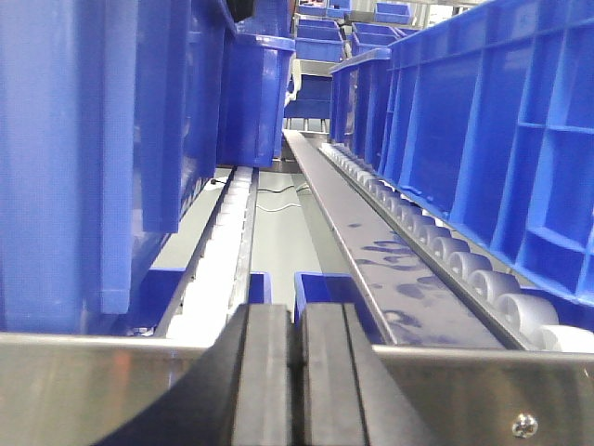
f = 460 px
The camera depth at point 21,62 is 5.7 inches.
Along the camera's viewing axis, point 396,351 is 6.8 inches out.
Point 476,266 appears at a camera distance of 12.3 inches.
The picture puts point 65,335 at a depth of 6.5 inches.
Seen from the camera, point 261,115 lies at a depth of 25.5 inches.
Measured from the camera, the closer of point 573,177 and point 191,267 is point 573,177.
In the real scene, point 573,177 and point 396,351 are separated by 5.6 inches, point to point.
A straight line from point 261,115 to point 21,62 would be 20.1 inches long.
